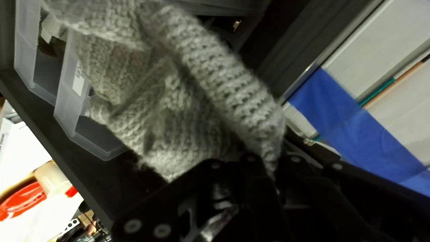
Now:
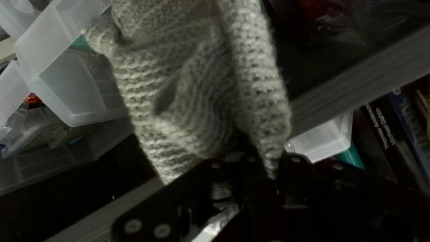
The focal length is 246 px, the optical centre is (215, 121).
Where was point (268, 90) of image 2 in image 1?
moved
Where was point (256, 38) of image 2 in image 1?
moved
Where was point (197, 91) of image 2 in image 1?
moved
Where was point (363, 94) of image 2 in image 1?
out of view
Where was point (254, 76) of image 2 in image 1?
moved
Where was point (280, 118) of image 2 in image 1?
moved
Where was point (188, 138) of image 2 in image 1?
moved
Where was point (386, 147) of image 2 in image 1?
out of view
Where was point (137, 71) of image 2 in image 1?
moved
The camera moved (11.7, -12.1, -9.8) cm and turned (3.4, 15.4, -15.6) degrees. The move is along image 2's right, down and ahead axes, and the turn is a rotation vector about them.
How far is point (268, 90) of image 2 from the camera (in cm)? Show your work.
In image 1: it moved, so can't triangulate
Estimated depth: about 12.2 cm
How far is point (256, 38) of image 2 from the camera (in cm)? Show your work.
In image 1: it moved, so can't triangulate
Estimated depth: about 12.2 cm
